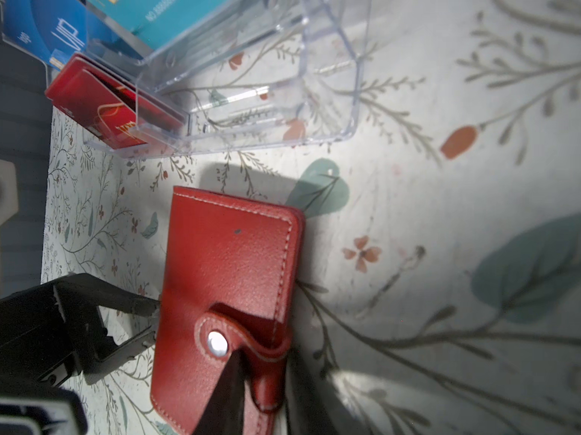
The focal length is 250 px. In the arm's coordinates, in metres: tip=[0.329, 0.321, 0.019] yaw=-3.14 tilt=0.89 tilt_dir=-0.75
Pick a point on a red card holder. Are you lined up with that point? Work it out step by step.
Red card holder: at (233, 240)
Where the gripper would land, going straight down: (263, 364)
Error right in the picture: about -0.008 m
Error up in the picture: about 0.044 m
Picture right, in the arm's axes = (cos(yaw), sin(yaw)) = (cos(-3.14), sin(-3.14)) = (-1.000, -0.002)
Picture up, in the arm's axes = (-sin(yaw), cos(yaw)) = (0.002, -1.000)
Move = error right * picture right + error up * picture up = -0.008 * (-1.000, -0.002) + 0.044 * (0.002, -1.000) = (0.008, -0.044) m
Target = tip + move = (0.329, 0.321) + (0.008, -0.044) = (0.337, 0.277) m
Length of the move = sqrt(0.008^2 + (-0.044)^2) = 0.045 m
Lined up (within 0.02 m)? 0.045 >= 0.02, so no
